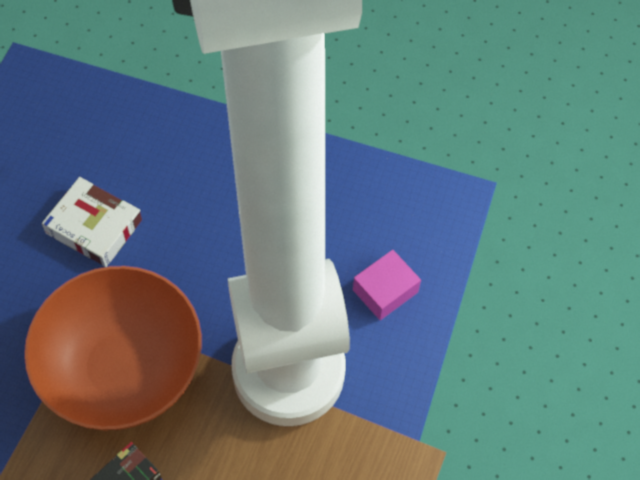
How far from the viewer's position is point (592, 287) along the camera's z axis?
2.242 meters

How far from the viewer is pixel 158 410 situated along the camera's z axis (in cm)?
112.9

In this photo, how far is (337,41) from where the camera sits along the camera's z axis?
2.526 metres

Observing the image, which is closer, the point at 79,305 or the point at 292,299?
the point at 292,299

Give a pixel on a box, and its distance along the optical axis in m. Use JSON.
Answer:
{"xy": [92, 221], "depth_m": 1.240}

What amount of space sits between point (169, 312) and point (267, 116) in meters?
0.485

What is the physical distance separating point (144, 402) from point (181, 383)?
1.89 inches

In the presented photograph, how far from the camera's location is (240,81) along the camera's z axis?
28.85 inches

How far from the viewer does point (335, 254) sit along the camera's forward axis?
125.6 cm

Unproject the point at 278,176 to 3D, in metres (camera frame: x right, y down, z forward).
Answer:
(-0.031, -0.048, 0.809)

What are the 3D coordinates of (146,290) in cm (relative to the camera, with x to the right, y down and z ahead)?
(-19.1, 5.6, 119.2)

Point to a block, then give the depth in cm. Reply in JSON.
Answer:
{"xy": [386, 285], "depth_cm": 120.4}

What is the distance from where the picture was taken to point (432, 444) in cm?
207.8

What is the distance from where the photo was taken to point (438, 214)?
4.214 ft

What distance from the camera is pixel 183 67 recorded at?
8.143 ft

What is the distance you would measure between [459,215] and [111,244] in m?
0.408

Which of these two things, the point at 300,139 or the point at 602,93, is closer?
the point at 300,139

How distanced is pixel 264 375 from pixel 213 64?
4.868 ft

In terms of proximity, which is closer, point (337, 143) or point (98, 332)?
point (98, 332)
